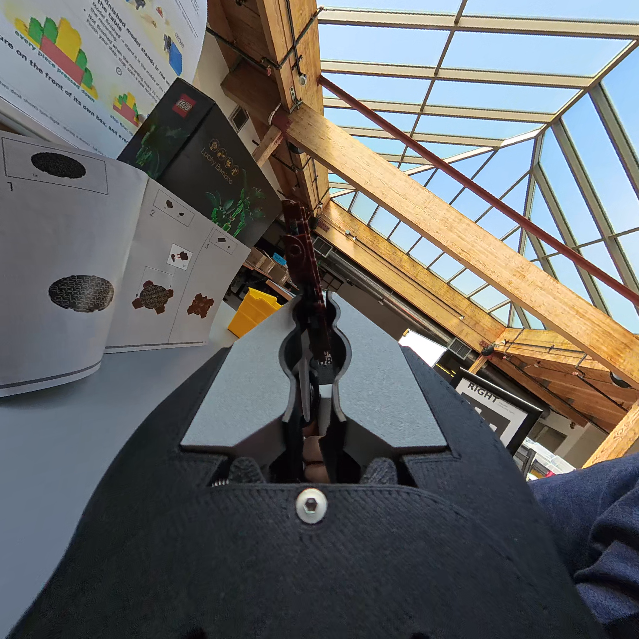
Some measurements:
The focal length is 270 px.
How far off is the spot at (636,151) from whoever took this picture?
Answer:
13.6 feet from the camera.
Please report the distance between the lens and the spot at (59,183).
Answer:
I'd estimate 0.6 feet.
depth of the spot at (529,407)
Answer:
It's roughly 2.5 feet from the lens.
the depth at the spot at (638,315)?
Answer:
15.7 feet.
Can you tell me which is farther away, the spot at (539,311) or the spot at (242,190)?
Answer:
The spot at (539,311), I'd say.
